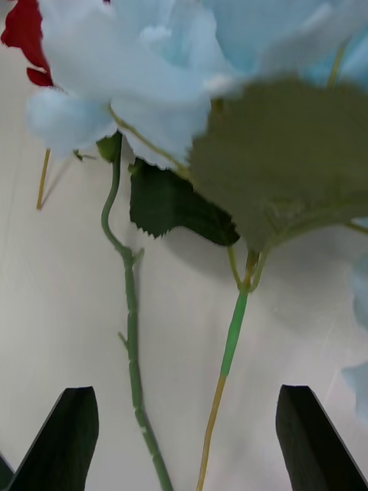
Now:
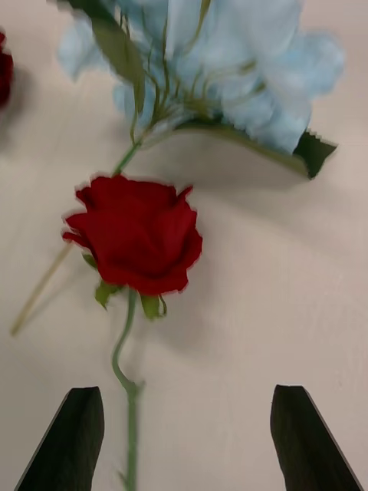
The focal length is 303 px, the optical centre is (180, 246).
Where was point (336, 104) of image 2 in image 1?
out of view
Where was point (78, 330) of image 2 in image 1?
[78, 192]
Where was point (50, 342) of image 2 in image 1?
[57, 206]
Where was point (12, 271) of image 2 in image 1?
[25, 139]
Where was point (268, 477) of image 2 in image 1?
[261, 351]
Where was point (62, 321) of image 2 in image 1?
[65, 185]
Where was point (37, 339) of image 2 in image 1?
[48, 204]
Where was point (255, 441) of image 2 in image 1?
[249, 311]
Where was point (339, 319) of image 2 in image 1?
out of view
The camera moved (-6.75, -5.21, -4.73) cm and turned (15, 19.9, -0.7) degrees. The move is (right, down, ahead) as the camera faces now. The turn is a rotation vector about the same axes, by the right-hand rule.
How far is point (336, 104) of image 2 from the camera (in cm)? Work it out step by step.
Match in image 1: out of view, so can't triangulate
Depth ≈ 22.5 cm
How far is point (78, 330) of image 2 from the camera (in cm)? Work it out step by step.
Match in image 1: (78, 192)
Lens distortion: small
Without the rotation = (78, 192) rotated by (-15, -19.9, 0.7) degrees = (-58, 268)
Disparity in x = -58 - 78 = -136 px
Pixels from centre = -58 - 180 = -238 px
Depth = (focal length × move right - pixels from centre × move ahead) / disparity = (303 × (-6.75) - (-238) × (-4.73)) / (-136) = (-2045.25 - 1125.74) / (-136) = -3170.99 / (-136) = 23.3 cm
